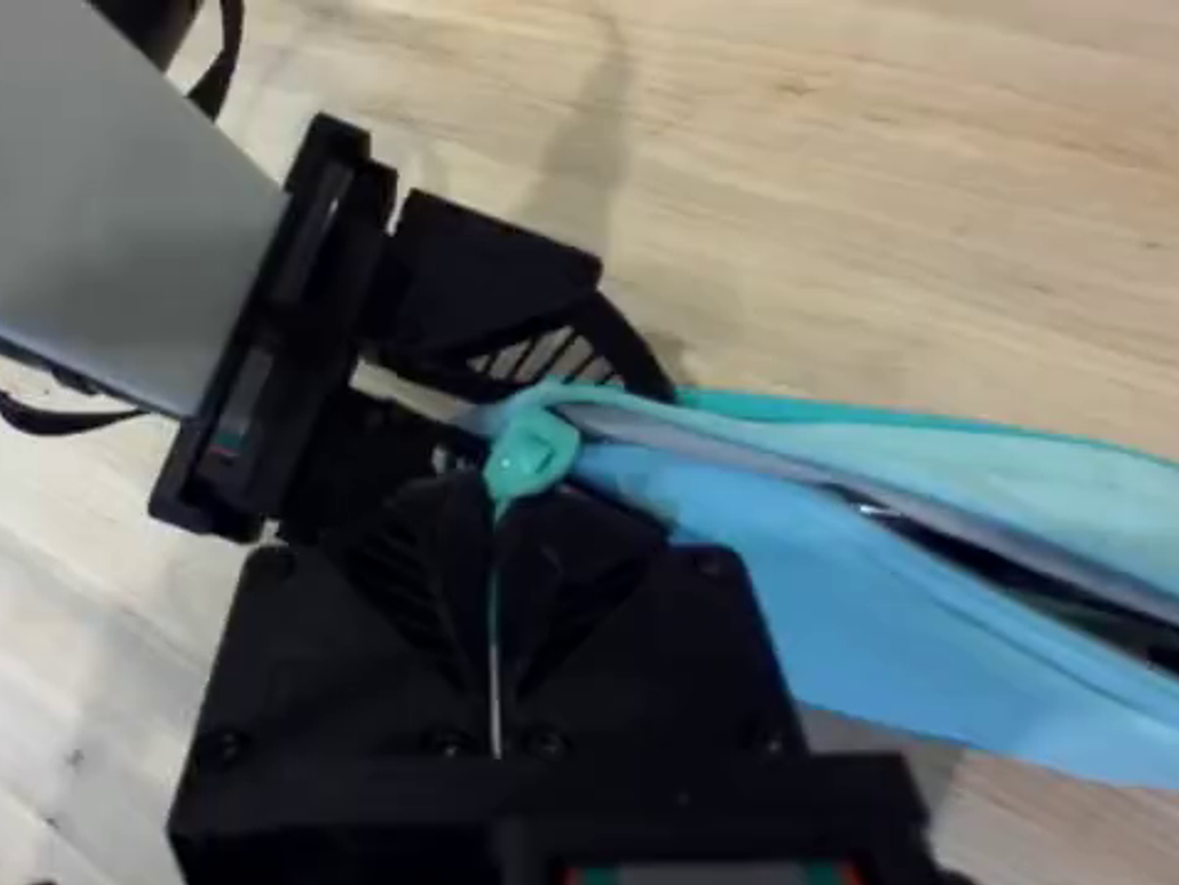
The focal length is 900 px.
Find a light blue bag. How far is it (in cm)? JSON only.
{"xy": [928, 652], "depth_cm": 20.7}
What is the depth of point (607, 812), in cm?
9.6
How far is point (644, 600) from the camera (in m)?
0.137
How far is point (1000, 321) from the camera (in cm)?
28.1
